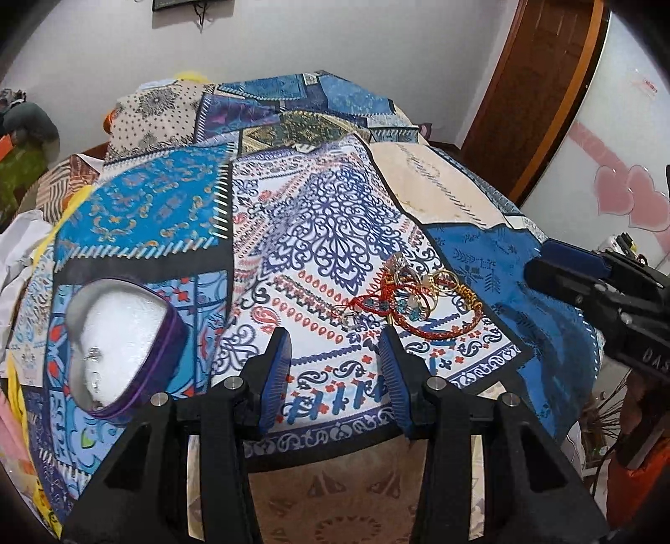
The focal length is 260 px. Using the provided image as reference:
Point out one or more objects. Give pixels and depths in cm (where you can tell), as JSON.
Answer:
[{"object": "patchwork bedspread", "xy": [318, 217], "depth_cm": 18.4}, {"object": "wooden door", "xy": [540, 84]}, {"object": "heart-shaped purple jewelry box", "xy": [121, 338], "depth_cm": 12.1}]

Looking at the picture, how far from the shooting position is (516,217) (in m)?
0.297

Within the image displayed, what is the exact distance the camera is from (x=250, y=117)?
1.714 feet

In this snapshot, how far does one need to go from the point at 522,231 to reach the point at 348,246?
0.843 feet

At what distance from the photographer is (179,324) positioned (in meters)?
0.144

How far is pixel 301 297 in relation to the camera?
0.148m

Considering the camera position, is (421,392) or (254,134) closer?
(421,392)

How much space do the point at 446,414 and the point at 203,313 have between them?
0.555 ft

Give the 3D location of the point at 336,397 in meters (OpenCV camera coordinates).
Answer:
(0.000, 0.058, 0.108)

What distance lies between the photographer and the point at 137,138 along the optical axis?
361mm

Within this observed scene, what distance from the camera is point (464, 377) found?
111mm

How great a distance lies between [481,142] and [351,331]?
2.211 m

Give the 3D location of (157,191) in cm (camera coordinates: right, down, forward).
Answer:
(-20.1, -8.8, 22.9)

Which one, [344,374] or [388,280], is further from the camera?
[388,280]

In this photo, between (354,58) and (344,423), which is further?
(354,58)

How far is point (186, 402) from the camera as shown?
6.4 cm

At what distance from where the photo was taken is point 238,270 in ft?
0.637

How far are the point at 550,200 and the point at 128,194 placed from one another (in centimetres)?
140.9
